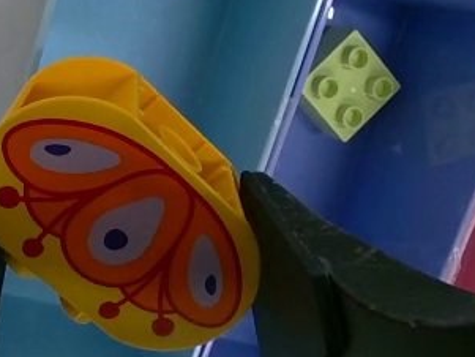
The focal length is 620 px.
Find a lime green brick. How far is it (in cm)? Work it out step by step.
Location: (349, 87)
Edge pixels: (309, 115), (372, 51)
Apparent size = sqrt((372 - 309)**2 + (115 - 51)**2) = 90 px
Physical size ~ 3.3 cm
Distance from the camera = focal length * physical size / apparent size = 620 * 3.3 / 90 = 22.7 cm
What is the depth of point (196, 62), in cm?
24.3
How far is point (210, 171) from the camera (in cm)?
13.4
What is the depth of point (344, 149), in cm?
26.2
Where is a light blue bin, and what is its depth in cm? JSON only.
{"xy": [218, 35], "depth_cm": 23.9}
